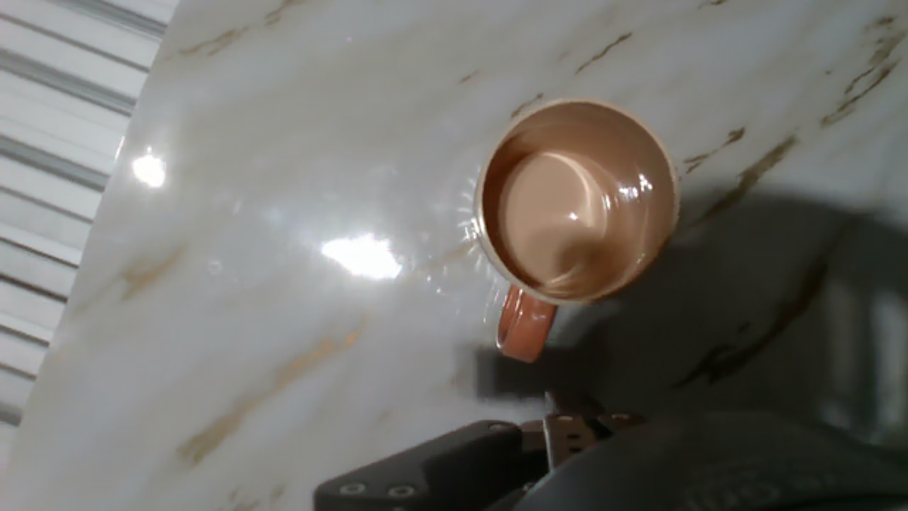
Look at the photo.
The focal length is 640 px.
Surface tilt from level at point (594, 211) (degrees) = 3
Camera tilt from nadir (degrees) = 1
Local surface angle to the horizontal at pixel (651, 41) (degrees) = 0
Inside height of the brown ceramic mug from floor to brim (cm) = 9.8
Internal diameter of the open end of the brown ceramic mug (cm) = 7.9
